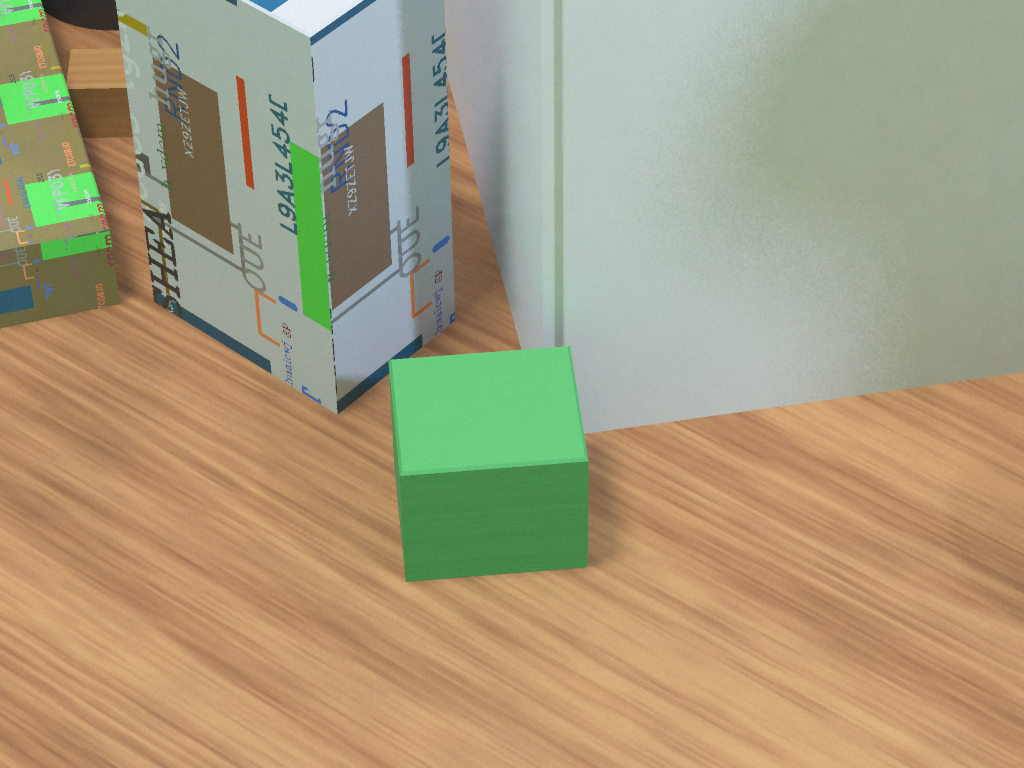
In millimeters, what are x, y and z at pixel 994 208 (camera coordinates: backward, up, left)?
(-996, 57, -156)

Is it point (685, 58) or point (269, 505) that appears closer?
point (685, 58)

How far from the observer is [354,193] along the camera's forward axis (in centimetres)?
98.6

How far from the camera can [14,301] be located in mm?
1066

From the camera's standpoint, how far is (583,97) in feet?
3.06

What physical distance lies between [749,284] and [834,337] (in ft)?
0.14

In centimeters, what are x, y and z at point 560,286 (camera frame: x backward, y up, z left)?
(-98.9, 3.1, -1.6)

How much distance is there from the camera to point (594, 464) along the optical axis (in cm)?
102.3

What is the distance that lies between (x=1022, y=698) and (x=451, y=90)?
1.147 ft

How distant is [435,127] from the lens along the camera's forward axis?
1005mm

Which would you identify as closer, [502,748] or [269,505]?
[502,748]

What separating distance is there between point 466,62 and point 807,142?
0.19 meters

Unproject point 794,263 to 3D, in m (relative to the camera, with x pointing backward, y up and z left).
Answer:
(-0.996, 0.039, -0.092)

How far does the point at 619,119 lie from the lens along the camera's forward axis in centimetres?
94.0

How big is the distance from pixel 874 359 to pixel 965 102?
4.32 inches

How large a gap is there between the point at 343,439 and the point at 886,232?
19.4cm

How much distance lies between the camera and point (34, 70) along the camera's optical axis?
1118 mm

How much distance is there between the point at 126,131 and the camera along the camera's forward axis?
1.15m

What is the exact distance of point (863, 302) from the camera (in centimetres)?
101.5

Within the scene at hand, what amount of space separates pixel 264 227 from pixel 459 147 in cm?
15.4
